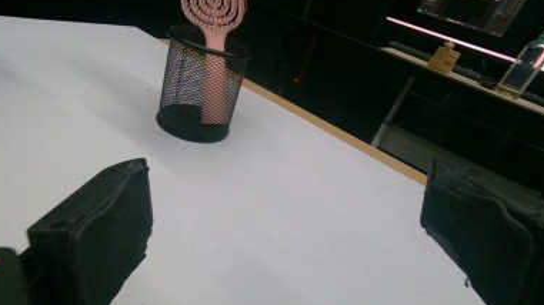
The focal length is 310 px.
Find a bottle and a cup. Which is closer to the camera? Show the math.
Bottle: pixel (526, 66), depth ≈ 104.7 cm
Cup: pixel (202, 93), depth ≈ 30.4 cm
Comparison: 30.4 < 104.7
Closer: cup
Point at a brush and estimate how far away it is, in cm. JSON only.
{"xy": [213, 7], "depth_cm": 33.8}
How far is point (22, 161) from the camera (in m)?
0.226
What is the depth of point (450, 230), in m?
0.081
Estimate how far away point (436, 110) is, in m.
1.549
